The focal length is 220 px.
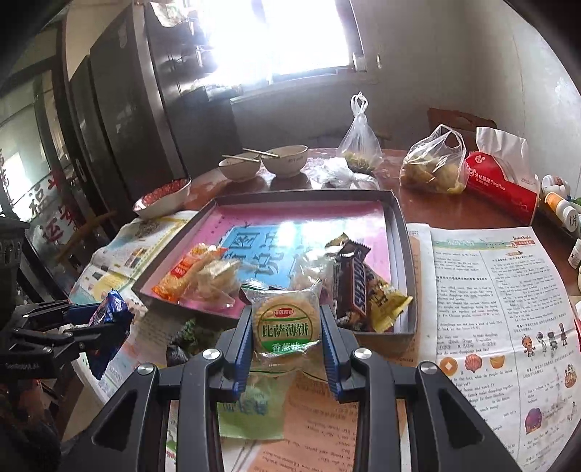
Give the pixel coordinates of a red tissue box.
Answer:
[503, 189]

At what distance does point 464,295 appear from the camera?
18.1 centimetres

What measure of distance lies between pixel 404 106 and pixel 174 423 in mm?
1446

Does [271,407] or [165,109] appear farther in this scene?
[165,109]

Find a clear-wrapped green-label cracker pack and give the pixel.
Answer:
[284, 325]

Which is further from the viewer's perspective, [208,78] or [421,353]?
[208,78]

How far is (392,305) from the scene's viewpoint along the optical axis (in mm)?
165

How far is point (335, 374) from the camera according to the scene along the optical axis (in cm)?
7.4

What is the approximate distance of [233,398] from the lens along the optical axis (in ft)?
0.216

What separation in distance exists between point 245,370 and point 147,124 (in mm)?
1072

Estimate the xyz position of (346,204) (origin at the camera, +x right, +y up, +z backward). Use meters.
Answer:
(0.087, 0.074, -0.322)

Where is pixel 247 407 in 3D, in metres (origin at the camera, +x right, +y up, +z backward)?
(-0.030, -0.113, -0.134)

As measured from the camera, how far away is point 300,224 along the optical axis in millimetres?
314

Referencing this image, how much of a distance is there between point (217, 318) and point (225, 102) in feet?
4.524

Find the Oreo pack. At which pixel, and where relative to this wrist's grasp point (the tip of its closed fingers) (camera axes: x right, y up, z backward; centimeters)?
(120,319), offset (-13.1, -1.4, -0.3)

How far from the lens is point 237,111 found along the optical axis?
3.945ft

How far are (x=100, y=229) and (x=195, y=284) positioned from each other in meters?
1.912

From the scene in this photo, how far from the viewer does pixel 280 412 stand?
14.0cm

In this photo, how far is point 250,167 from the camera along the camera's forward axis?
50.9cm

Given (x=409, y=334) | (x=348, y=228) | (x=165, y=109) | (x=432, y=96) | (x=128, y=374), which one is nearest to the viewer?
(x=409, y=334)
